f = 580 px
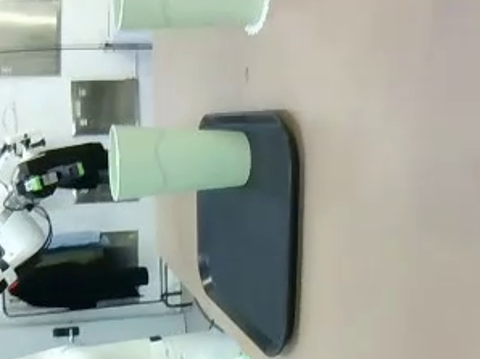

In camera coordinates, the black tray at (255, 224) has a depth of 0.676 m.
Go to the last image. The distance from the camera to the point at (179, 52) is 1.008 m.
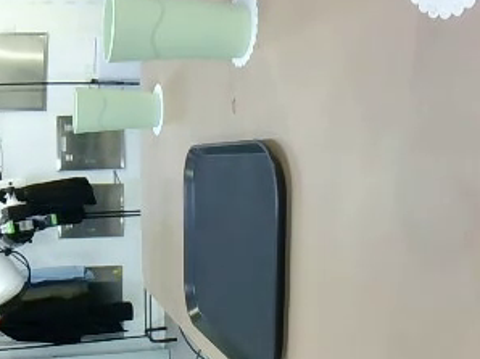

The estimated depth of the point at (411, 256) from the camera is 0.388 m.
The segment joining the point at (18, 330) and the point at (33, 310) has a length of 0.204 m.
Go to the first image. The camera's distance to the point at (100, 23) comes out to 4.321 m.
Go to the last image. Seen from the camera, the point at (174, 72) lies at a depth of 0.971 m.
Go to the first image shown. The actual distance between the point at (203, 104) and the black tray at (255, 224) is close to 0.271 m.
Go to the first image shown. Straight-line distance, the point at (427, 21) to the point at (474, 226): 0.138 m.
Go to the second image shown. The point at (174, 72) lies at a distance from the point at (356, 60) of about 0.562 m.
